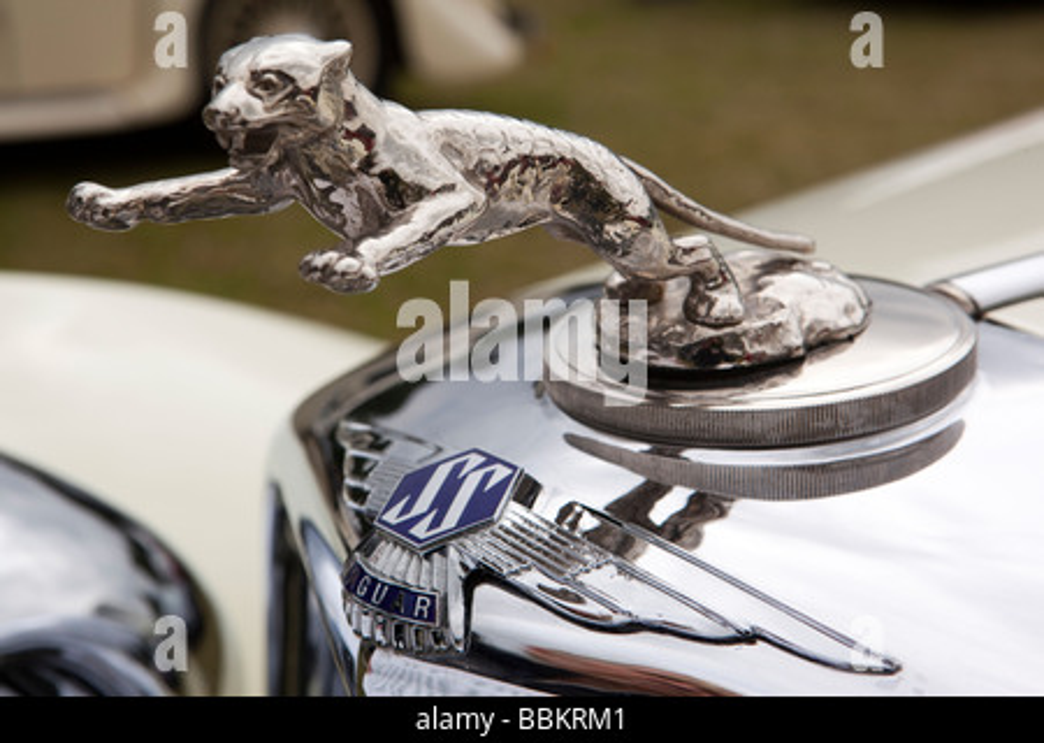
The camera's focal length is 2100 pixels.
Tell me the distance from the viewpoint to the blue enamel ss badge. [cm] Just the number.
45.9
